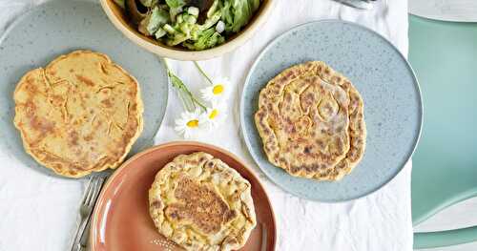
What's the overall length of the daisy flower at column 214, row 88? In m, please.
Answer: I'd say 0.074 m.
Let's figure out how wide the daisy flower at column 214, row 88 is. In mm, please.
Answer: I'd put it at 46 mm.
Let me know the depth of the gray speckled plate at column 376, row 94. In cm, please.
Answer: Roughly 117.4 cm from the viewpoint.
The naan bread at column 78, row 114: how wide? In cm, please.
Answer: 18.5 cm or so.
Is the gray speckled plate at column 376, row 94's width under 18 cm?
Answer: no
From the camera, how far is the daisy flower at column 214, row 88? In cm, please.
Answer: It's 113.9 cm away.
